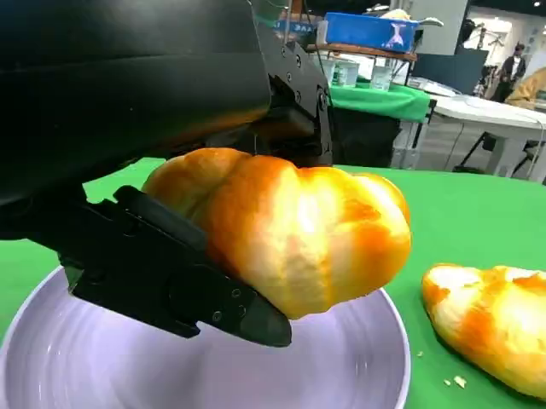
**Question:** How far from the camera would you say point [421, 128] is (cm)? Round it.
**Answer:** 87 centimeters.

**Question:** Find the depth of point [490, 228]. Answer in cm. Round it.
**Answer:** 36 centimeters.

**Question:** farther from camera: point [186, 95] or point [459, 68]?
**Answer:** Point [459, 68].

